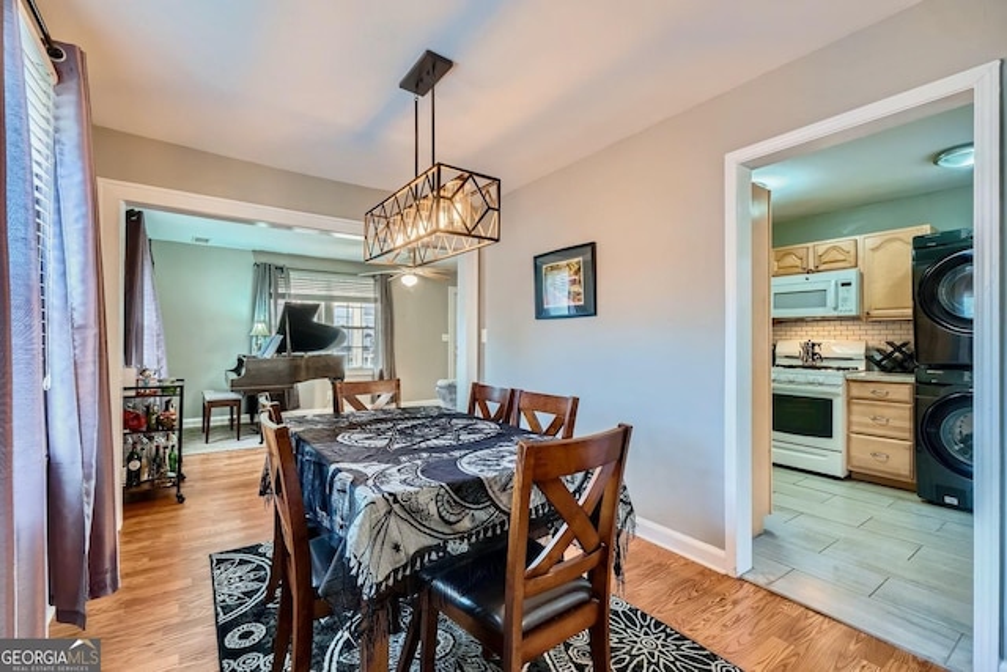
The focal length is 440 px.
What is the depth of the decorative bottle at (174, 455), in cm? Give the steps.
Endpoints: (171, 433), (174, 477)
Physical span ≈ 34.0 cm
Apparent span = sqrt((174 - 171)^2 + (477 - 433)^2) = 44 px
Distance from the camera = focal length * physical span / apparent span = 440 * 34.0 / 44 = 340.0 cm
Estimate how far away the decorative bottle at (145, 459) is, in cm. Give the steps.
Endpoints: (143, 436), (143, 482)
Physical span ≈ 34.4 cm
Apparent span = 482 - 436 = 46 px
Distance from the camera = focal length * physical span / apparent span = 440 * 34.4 / 46 = 329.0 cm
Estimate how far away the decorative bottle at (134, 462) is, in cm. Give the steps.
Endpoints: (134, 441), (133, 487)
Physical span ≈ 33.6 cm
Apparent span = sqrt((134 - 133)^2 + (487 - 441)^2) = 46 px
Distance from the camera = focal length * physical span / apparent span = 440 * 33.6 / 46 = 321.4 cm
